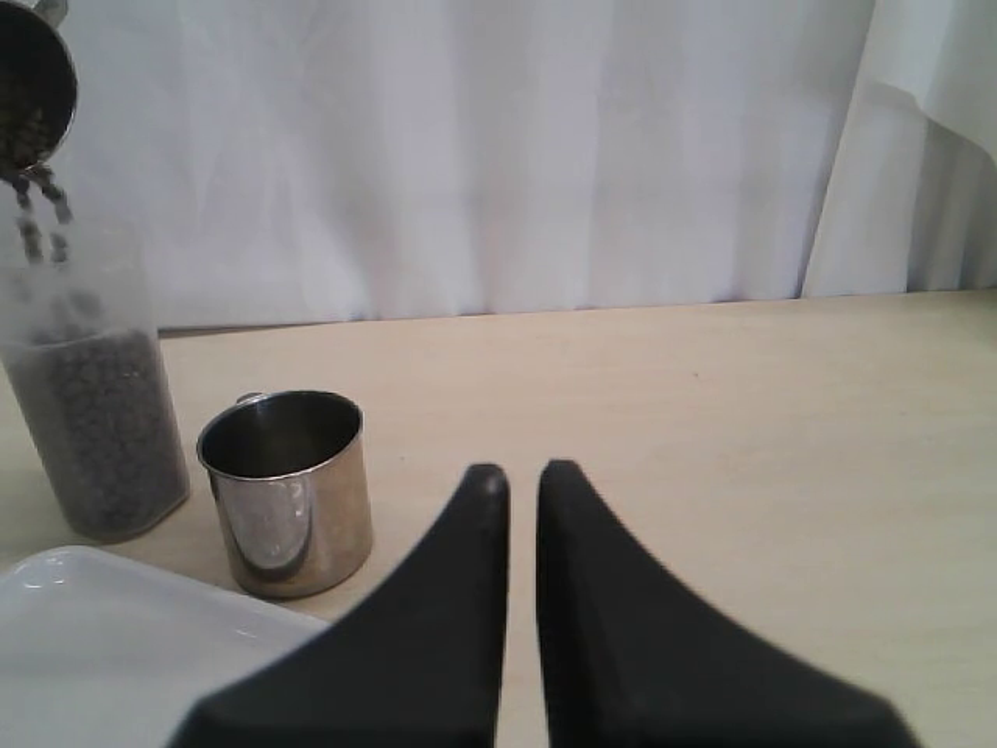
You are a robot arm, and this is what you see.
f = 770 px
**Question:** With the gripper at the image centre, which of its sides is more likely to bump the steel mug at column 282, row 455, right or left?
**Answer:** Left.

**Question:** If the photo were rotated a quarter turn counterclockwise, would the container at column 81, row 357 end up nearer the bottom or top?
**Answer:** Bottom.

**Question:** Poking the steel mug so it moves toward the image's vertical centre line: left or right side?
**Answer:** Left.

